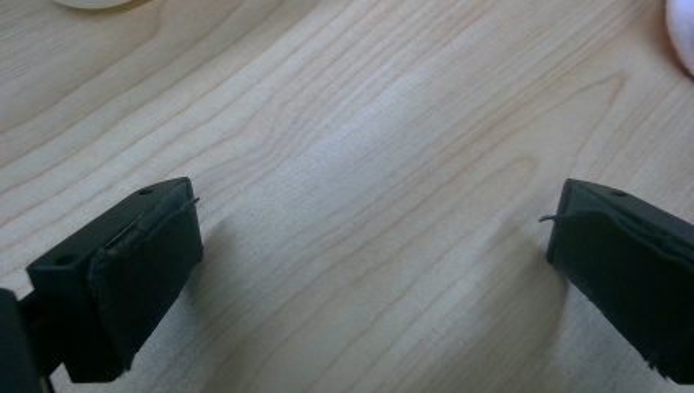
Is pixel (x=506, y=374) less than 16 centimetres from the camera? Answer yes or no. Yes.
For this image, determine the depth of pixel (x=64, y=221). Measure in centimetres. About 9.9 centimetres.
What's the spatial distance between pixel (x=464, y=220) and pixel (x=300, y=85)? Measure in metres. Around 0.067 metres.
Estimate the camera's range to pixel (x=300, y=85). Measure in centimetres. Pixel (x=300, y=85) sits about 11.7 centimetres away.
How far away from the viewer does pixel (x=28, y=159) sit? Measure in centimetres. It's 10.6 centimetres away.
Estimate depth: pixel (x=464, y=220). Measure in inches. Roughly 3.9 inches from the viewpoint.
